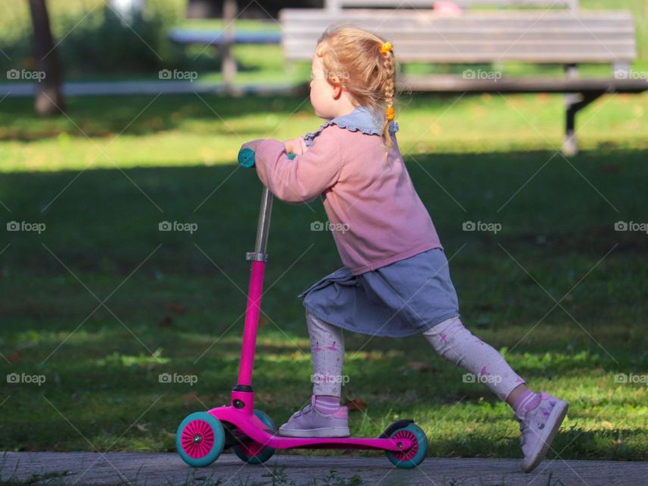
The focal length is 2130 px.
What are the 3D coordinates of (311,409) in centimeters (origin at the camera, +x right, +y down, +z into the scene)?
(-4, 55, 698)

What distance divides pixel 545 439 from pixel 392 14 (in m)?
14.9

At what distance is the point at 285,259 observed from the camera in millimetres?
15309

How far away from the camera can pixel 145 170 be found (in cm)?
2224

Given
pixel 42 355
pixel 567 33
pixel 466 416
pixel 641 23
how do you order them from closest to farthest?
pixel 466 416, pixel 42 355, pixel 567 33, pixel 641 23

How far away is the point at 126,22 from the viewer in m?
43.3

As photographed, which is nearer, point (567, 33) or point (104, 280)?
point (104, 280)

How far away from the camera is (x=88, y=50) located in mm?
47252

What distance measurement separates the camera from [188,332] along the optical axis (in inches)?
490

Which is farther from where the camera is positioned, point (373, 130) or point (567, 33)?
point (567, 33)

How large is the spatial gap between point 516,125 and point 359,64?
19105 millimetres

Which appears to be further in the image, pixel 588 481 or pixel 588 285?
pixel 588 285

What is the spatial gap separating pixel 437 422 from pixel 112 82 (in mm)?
33964

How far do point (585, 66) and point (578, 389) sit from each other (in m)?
28.3

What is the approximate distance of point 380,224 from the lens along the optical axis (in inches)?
264

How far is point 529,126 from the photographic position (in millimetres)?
25632

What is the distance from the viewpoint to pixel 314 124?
26.7m

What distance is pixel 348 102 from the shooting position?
691cm

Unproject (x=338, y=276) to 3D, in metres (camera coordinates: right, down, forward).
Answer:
(0.05, 0.11, 6.97)

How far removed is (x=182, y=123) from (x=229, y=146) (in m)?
4.45

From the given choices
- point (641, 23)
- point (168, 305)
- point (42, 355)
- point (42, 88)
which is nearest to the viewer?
point (42, 355)

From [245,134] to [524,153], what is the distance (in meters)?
5.97

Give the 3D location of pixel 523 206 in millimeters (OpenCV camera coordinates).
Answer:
(1546, -285, 16496)
